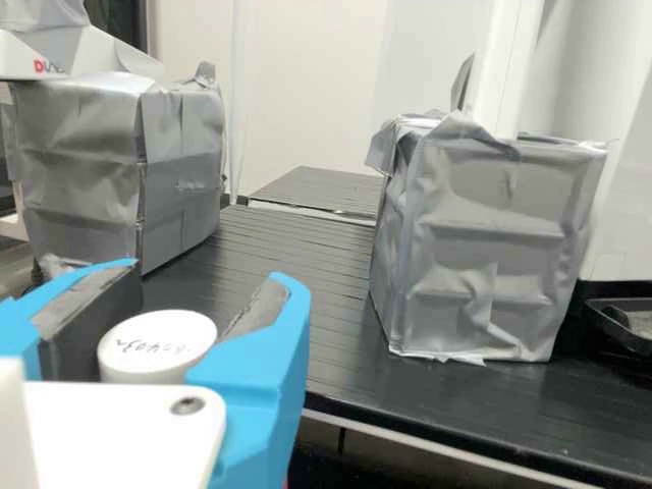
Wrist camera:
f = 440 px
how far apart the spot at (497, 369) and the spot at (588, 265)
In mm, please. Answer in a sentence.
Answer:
The direct distance between the spot at (497, 369) and the spot at (588, 265) works out to 76 millimetres.
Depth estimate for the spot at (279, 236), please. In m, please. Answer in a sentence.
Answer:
In this image, the depth of the spot at (279, 236) is roughly 0.378 metres.
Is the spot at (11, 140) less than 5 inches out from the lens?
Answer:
nope
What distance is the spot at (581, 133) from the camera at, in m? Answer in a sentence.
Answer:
The camera sees the spot at (581, 133) at a depth of 0.242 metres.
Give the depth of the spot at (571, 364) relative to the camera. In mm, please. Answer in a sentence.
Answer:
The spot at (571, 364) has a depth from the camera of 239 millimetres.
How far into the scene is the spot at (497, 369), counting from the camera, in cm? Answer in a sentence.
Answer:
The distance between the lens and the spot at (497, 369) is 22.9 centimetres.
